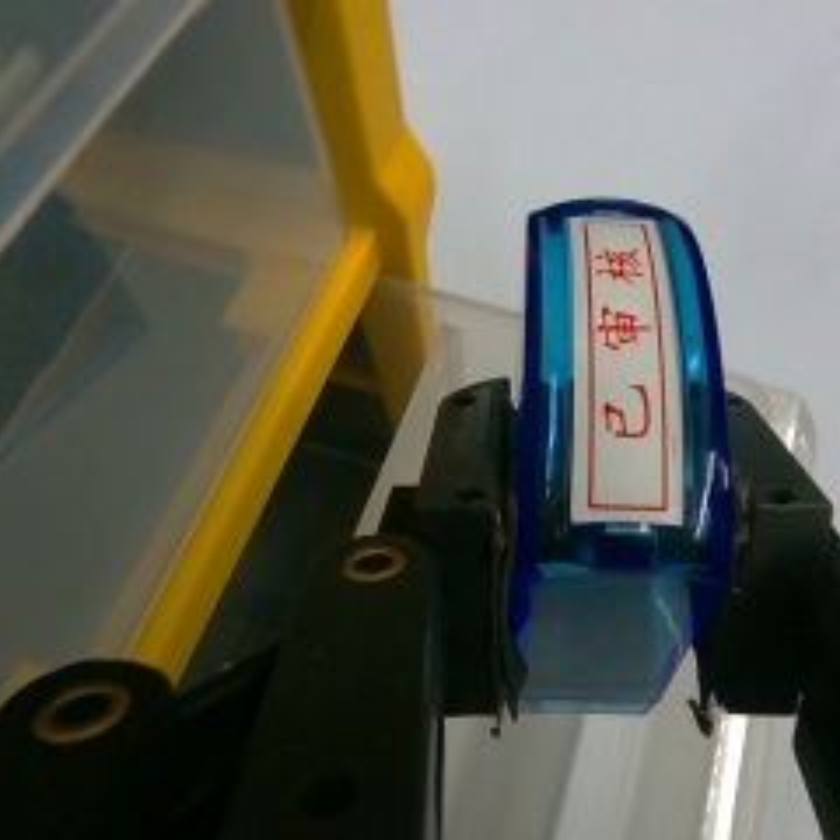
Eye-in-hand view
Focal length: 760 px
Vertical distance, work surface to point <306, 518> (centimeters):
1.6
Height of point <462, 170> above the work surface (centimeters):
0.0
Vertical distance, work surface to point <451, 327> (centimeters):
10.0
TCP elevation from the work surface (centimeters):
13.1
